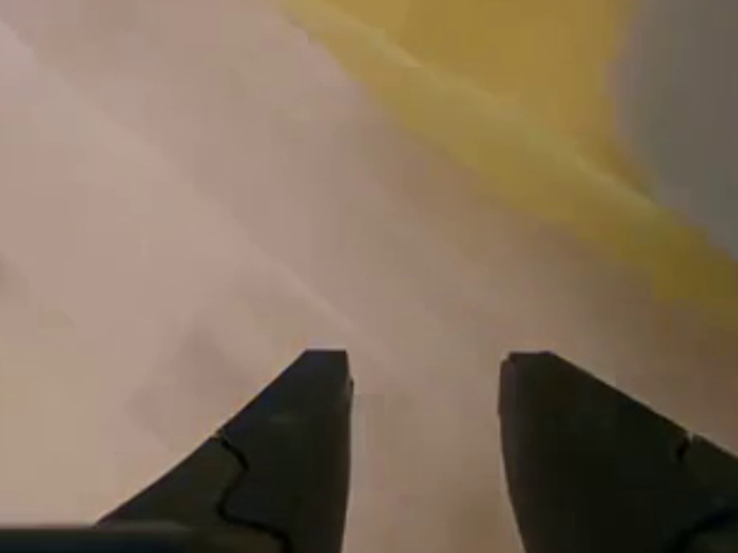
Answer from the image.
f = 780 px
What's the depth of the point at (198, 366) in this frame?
Roughly 18.4 centimeters.
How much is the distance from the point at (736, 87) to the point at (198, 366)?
Roughly 13.6 centimeters.
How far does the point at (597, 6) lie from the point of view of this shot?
Roughly 17.9 centimeters.
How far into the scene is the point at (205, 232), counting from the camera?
Roughly 19.1 centimeters.
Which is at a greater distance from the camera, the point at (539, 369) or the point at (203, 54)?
The point at (203, 54).
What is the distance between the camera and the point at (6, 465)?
Roughly 19.0 centimeters.
